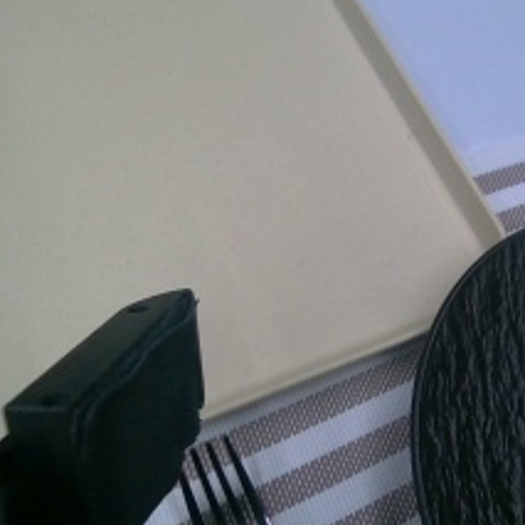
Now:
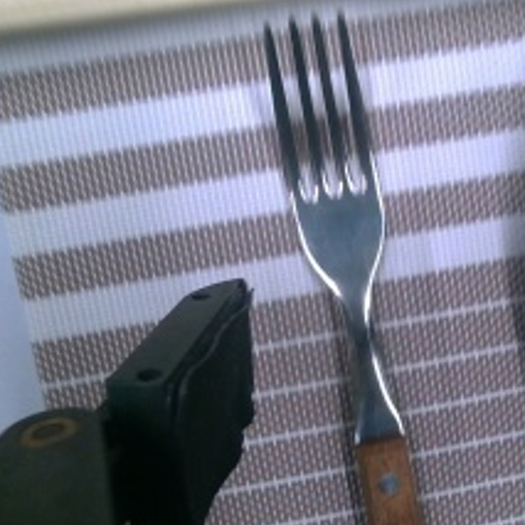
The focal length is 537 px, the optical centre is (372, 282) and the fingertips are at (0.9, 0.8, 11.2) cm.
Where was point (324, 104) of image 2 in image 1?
[223, 492]
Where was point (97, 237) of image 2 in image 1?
out of view
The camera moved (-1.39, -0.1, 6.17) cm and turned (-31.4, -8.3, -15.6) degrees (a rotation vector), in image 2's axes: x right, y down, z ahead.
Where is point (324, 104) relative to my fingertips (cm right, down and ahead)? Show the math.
Match in image 1: (223, 492)
Lens distortion: small
Without the rotation = (223, 492) rotated by (31.4, 8.3, 15.6) degrees = (301, 154)
Disparity in y = 154 - 104 = 50 px
Pixels from centre = 154 - 282 = -128 px
Depth = (focal length * move down - pixels from centre * move ahead) / disparity = (537 * (-0.1) - (-128) * 6.17) / 50 = (-53.7 - (-789.76)) / 50 = 736.06 / 50 = 14.7 cm
Right of the camera = (x - centre x) * depth / focal length = (324 - 372) * 14.7 / 537 = -1.3 cm
Down from the camera = (y - centre y) * depth / focal length = (104 - 282) * 14.7 / 537 = -4.9 cm
From the fingertips = (right, down, depth) - fingertips = (-1.3, -4.9, 14.7) - (0.9, 0.8, 11.2) = (-2.2, -5.7, 3.5) cm
Is that point where the fingertips would close? no
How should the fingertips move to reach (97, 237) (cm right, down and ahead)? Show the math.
Match in image 1: out of view, so can't triangulate
Depth by eye ≈ 14.0 cm
Right of the camera = (x - centre x) * depth / focal length = (97 - 372) * 14.0 / 537 = -7.2 cm
Down from the camera = (y - centre y) * depth / focal length = (237 - 282) * 14.0 / 537 = -1.2 cm
From the fingertips = (right, down, depth) - fingertips = (-7.2, -1.2, 14.0) - (0.9, 0.8, 11.2) = (-8.1, -2.0, 2.8) cm
Is that point where the fingertips would close? no
